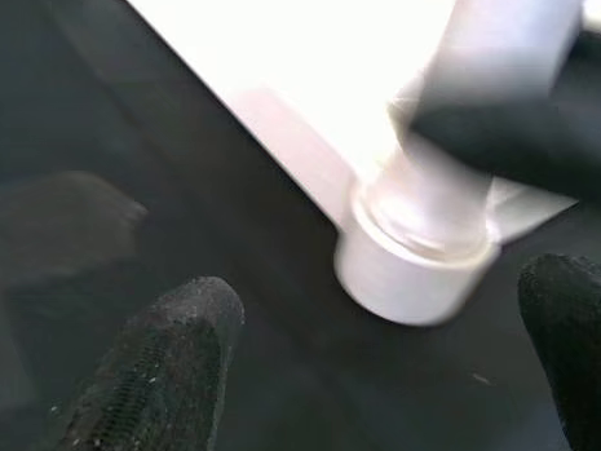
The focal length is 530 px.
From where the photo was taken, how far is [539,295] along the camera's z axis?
3.44 inches

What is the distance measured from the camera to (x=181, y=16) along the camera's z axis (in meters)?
0.307

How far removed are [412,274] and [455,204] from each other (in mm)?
31

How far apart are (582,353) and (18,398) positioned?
16.5 centimetres

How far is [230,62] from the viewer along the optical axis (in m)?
0.280

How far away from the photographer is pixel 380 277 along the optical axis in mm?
199

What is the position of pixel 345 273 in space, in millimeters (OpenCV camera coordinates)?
(19, 20, 216)

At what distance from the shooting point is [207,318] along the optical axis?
3.36 inches

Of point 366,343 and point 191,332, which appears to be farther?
point 366,343

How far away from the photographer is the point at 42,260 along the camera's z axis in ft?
0.680

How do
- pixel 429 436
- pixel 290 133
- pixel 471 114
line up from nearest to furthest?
pixel 471 114
pixel 429 436
pixel 290 133

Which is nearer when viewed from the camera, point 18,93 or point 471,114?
point 471,114

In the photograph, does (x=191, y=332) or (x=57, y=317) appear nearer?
(x=191, y=332)

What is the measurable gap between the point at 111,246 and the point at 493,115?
0.159 meters

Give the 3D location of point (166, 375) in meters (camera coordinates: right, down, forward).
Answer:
(-0.017, 0.019, 0.069)

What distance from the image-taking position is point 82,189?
9.18 inches

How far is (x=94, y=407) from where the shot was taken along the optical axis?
6.4 centimetres

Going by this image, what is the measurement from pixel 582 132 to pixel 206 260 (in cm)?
15.3

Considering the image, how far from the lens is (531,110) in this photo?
10.7cm

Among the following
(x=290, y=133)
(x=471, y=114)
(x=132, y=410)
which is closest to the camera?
(x=132, y=410)

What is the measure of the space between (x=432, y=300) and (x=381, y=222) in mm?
37

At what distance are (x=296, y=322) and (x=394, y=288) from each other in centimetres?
4.0

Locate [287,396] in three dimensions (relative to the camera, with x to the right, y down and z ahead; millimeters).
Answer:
(-4, 60, 184)
